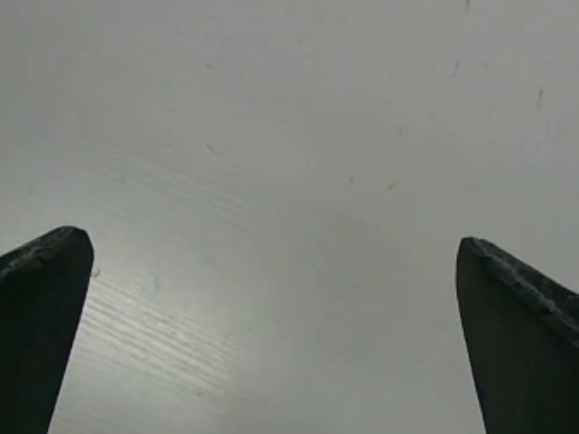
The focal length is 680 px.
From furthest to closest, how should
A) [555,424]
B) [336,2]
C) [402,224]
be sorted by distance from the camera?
[336,2] → [402,224] → [555,424]

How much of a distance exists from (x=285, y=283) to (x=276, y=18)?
179 mm

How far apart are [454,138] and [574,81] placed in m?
0.110

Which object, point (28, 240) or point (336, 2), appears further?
point (336, 2)

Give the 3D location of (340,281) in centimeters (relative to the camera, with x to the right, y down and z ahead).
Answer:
(3.0, 3.8, 40.6)

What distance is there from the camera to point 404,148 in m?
0.438

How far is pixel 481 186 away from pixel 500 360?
13.24 inches

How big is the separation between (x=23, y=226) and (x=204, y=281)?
10.7cm

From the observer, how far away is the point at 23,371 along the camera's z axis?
11.9 cm

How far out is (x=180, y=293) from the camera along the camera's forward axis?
0.389m

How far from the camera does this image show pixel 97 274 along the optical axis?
1.257ft

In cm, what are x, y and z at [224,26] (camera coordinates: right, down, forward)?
(-4.3, -12.6, 44.0)

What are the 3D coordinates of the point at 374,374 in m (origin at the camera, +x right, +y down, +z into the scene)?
(0.049, 0.090, 0.395)

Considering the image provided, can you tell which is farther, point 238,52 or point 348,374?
point 238,52

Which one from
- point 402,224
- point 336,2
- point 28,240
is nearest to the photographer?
point 28,240

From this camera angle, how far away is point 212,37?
0.437 m

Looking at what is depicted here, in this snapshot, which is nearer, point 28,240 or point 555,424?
point 555,424

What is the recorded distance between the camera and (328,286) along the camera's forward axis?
405 mm

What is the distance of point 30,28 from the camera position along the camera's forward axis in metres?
0.417

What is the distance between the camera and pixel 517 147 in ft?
1.487

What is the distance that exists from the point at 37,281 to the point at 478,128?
0.377 meters

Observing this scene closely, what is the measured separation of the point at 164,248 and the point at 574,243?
10.33 inches

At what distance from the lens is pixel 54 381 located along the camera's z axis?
135 millimetres
